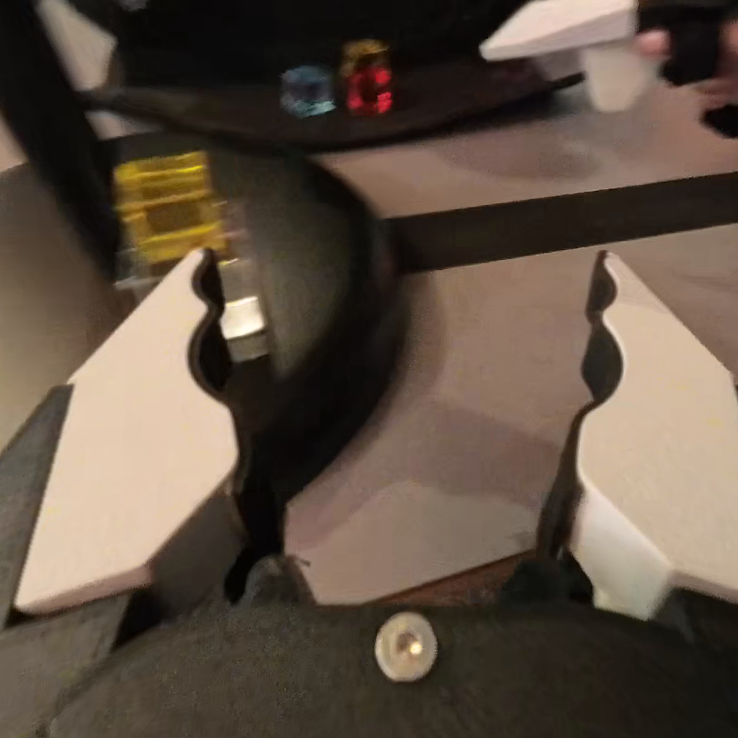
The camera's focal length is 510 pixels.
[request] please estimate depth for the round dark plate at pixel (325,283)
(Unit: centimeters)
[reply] 22.5
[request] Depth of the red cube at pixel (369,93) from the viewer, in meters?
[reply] 0.348
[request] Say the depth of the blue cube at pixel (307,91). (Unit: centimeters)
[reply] 33.4
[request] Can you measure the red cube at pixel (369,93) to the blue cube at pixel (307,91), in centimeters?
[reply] 4.6
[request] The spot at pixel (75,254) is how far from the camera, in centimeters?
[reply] 23.5
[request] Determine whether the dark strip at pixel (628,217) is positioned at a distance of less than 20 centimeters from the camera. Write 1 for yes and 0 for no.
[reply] 0
